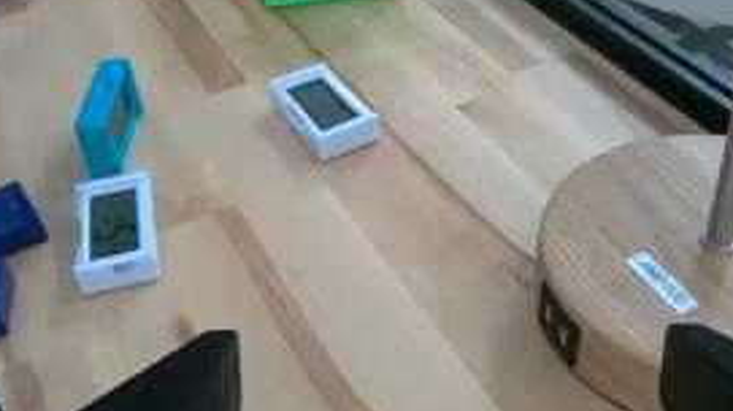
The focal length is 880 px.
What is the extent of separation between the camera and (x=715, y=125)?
0.441m

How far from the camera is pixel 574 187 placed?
0.370 meters

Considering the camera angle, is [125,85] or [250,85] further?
[250,85]

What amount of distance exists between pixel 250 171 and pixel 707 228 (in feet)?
0.737

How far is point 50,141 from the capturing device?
19.05 inches

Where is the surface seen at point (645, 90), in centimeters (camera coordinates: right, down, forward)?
(15.3, -6.3, 47.8)

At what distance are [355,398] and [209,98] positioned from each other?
228 mm

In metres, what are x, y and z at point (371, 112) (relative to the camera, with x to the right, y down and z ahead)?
(0.003, -0.051, 0.483)

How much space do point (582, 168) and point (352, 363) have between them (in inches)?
5.09

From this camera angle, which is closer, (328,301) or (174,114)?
(328,301)

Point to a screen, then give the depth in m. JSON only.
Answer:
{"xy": [114, 231], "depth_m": 0.404}

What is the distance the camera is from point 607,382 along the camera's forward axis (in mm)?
324

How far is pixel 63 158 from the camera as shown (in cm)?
47.2

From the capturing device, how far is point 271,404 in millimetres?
341

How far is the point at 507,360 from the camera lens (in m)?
0.348

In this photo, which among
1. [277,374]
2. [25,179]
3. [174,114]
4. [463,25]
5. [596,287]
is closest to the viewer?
[596,287]

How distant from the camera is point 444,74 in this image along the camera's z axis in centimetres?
50.4

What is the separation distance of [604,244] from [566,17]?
0.749 ft
